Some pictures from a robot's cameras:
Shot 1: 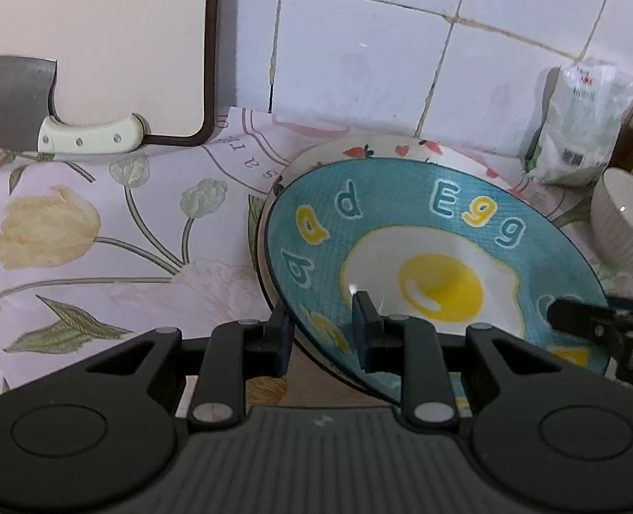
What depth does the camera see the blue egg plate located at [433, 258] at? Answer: Approx. 208 mm
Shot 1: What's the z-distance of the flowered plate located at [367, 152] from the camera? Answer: Approx. 241 mm
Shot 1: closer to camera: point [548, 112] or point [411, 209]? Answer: Point [411, 209]
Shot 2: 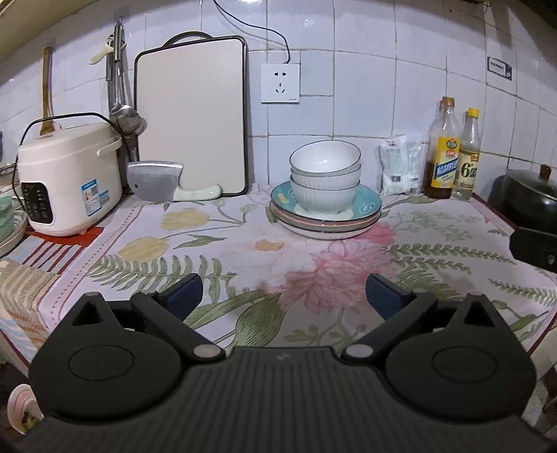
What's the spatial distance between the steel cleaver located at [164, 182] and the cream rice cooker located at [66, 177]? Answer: Approx. 241 mm
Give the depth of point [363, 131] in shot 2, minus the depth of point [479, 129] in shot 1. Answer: 225 mm
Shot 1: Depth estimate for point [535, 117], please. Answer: Approx. 334 mm
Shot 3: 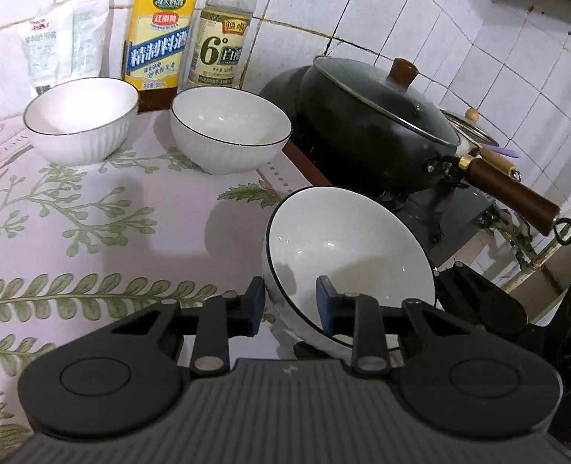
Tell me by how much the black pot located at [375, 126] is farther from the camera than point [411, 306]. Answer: Approx. 194 mm
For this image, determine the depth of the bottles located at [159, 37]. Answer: Approx. 231 mm
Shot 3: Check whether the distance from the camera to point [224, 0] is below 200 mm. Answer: Nope
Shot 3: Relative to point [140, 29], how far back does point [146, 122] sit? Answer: Approx. 73 mm
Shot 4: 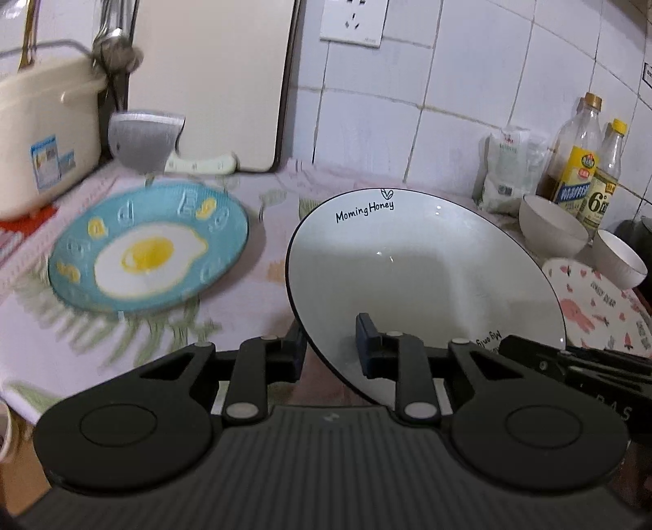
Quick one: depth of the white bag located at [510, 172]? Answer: Approx. 403 mm
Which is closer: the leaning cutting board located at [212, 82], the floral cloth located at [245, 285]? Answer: The floral cloth
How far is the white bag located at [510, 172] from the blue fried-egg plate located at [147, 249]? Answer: Approx. 498 mm
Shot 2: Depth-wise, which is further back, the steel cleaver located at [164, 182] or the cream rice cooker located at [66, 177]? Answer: The steel cleaver
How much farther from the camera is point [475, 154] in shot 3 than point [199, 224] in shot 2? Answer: 93 mm
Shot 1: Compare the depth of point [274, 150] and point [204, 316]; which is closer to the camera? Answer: Point [204, 316]
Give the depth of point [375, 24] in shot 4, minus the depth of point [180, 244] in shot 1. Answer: 88 mm
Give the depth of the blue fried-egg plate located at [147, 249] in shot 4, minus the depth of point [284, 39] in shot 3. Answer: -118 mm
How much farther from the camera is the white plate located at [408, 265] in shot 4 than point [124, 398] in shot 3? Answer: 179 mm
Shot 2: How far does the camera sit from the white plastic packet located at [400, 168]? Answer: Approx. 568 mm
